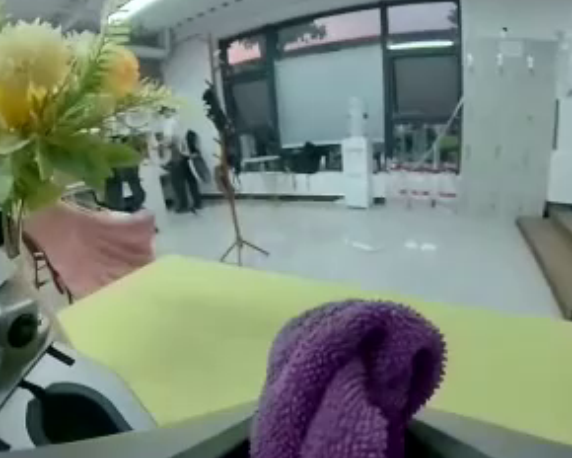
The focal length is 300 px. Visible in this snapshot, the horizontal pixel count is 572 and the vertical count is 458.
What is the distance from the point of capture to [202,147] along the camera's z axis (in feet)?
15.788

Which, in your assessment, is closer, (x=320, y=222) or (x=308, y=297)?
(x=308, y=297)

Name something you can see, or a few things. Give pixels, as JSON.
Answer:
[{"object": "purple cloth", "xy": [342, 419]}]

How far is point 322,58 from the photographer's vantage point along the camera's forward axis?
12.603ft

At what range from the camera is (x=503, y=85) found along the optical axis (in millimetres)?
2299

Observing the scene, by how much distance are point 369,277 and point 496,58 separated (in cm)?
245.9

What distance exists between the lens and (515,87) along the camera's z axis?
2.242m

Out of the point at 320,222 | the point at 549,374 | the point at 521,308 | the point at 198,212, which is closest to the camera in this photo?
the point at 549,374

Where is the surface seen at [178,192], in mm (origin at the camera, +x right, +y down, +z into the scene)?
(-1641, -564, 4520)

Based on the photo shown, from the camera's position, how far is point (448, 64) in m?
3.028

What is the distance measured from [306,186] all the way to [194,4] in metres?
3.101

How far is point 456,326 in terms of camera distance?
0.850 feet

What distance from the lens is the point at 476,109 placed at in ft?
8.240

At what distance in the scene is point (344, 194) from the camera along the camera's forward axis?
406.2cm

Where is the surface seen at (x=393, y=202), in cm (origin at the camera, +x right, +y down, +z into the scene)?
(132.2, -34.5, 353.9)

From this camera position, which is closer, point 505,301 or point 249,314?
point 249,314

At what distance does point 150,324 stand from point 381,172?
141.44 inches

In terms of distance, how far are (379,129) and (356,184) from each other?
2.773 ft
